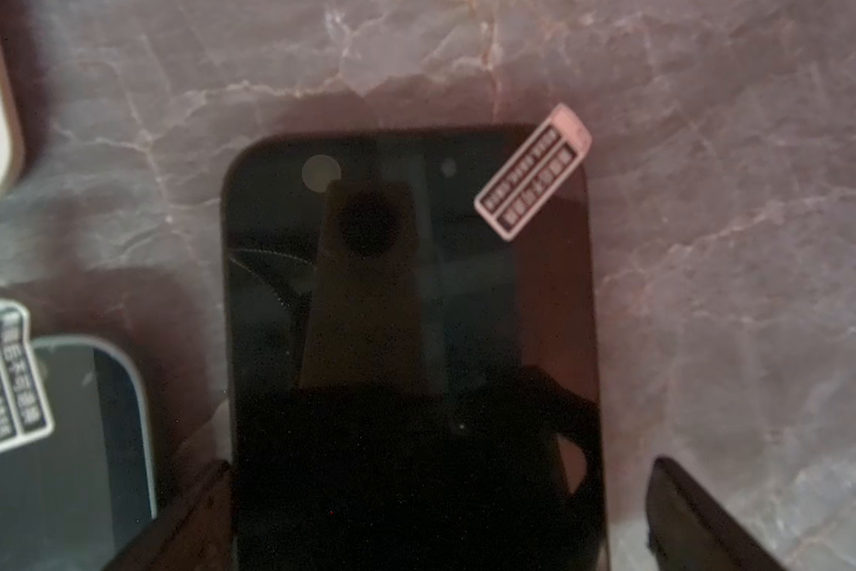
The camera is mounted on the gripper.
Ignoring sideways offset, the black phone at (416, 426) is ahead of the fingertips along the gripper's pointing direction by 6 millimetres.
